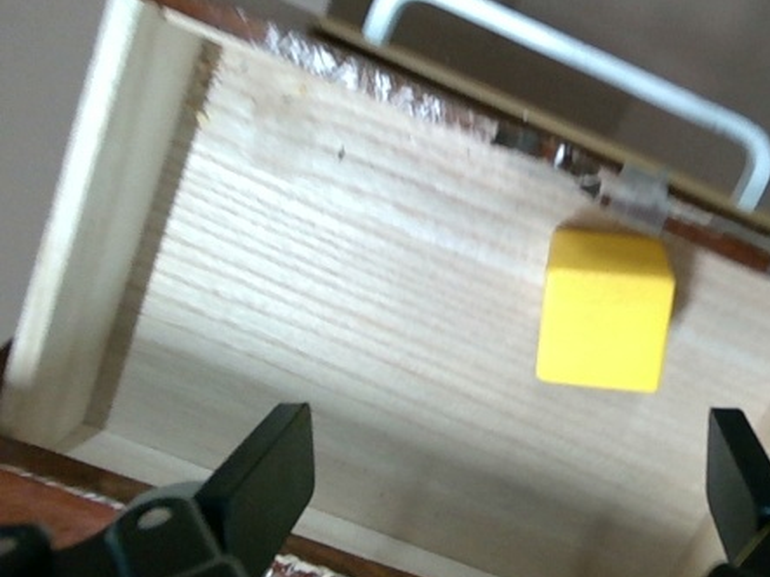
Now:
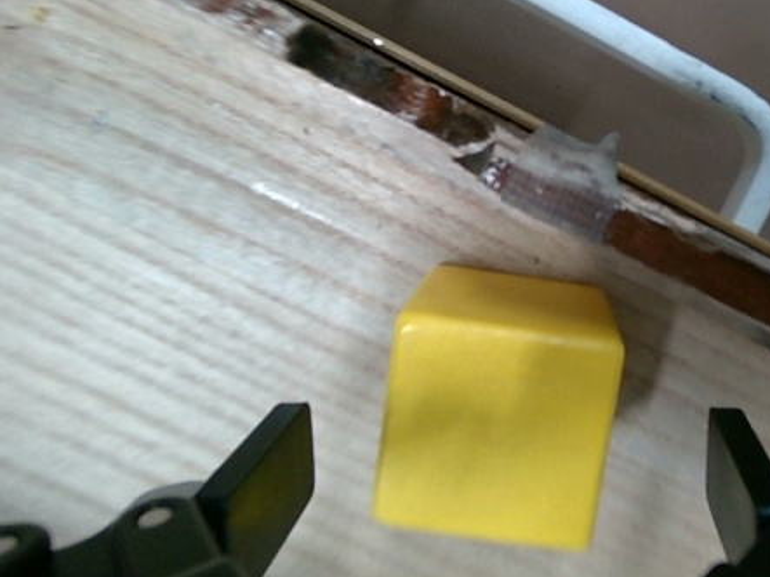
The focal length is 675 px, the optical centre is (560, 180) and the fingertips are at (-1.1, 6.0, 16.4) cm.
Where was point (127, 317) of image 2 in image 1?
[368, 269]
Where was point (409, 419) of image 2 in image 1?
[556, 325]
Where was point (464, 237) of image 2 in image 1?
[571, 212]
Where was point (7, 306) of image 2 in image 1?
[297, 265]
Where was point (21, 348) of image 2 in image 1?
[308, 289]
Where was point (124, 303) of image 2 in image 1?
[365, 261]
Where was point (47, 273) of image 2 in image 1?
[319, 245]
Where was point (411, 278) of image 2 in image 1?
[538, 238]
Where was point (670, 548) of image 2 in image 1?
[706, 395]
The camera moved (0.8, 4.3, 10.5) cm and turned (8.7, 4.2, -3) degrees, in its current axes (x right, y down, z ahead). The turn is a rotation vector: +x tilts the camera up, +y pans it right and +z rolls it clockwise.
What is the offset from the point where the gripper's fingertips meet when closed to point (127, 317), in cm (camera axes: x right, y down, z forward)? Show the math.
Same point in image 1: (368, 269)
Lens distortion: small
Corrected for the turn = (368, 269) rotated by (-8.7, -4.2, 3) degrees = (299, 368)
Shift in x = 299 - 127 = 172 px
Pixels from centre = 299 - 560 = -261 px
Depth = (focal length × move right - pixels from centre × move ahead) / shift = (675 × 0.8 - (-261) × 10.5) / 172 = (540 - (-2740.5)) / 172 = 3280.5 / 172 = 19.1 cm
Right of the camera = (x - centre x) × depth / focal length = (127 - 560) × 19.1 / 675 = -12.3 cm
Down from the camera = (y - centre y) × depth / focal length = (317 - 180) × 19.1 / 675 = 3.9 cm
From the fingertips = (right, down, depth) - fingertips = (-12.3, 3.9, 19.1) - (-1.1, 6.0, 16.4) = (-11.2, -2.1, 2.7) cm
Is that point where the fingertips would close? no
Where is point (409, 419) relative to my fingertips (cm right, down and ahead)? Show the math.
Same point in image 1: (556, 325)
Lens distortion: small
Corrected for the turn = (556, 325) rotated by (-8.7, -4.2, 3) degrees = (494, 436)
Shift in x = 494 - 409 = 85 px
Pixels from centre = 494 - 560 = -66 px
Depth = (focal length × move right - pixels from centre × move ahead) / shift = (675 × 0.8 - (-66) × 10.5) / 85 = (540 - (-693)) / 85 = 1233 / 85 = 14.5 cm
Right of the camera = (x - centre x) × depth / focal length = (409 - 560) × 14.5 / 675 = -3.2 cm
Down from the camera = (y - centre y) × depth / focal length = (419 - 180) × 14.5 / 675 = 5.1 cm
From the fingertips = (right, down, depth) - fingertips = (-3.2, 5.1, 14.5) - (-1.1, 6.0, 16.4) = (-2.1, -0.9, -1.9) cm
Is that point where the fingertips would close? maybe
